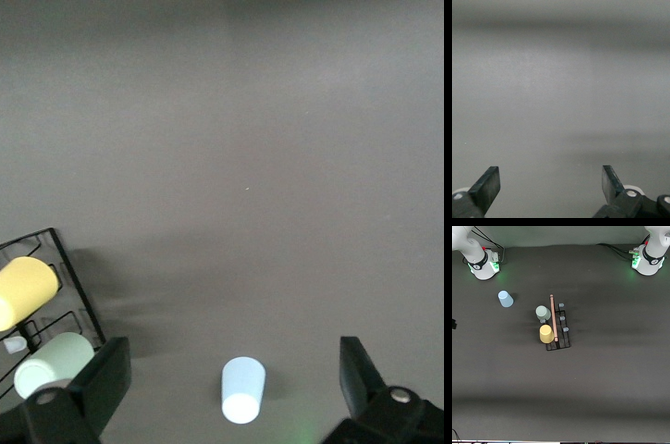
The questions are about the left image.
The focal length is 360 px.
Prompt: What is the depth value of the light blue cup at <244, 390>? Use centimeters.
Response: About 56.2 centimeters

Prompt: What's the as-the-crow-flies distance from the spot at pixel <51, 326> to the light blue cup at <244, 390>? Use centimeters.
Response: About 35.5 centimeters

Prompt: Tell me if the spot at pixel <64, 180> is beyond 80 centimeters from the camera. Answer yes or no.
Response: No

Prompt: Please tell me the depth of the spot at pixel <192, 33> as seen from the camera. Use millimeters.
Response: About 500 millimeters

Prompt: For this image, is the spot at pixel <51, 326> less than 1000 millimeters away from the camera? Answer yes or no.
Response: Yes

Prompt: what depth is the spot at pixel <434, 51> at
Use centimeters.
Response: About 47.3 centimeters

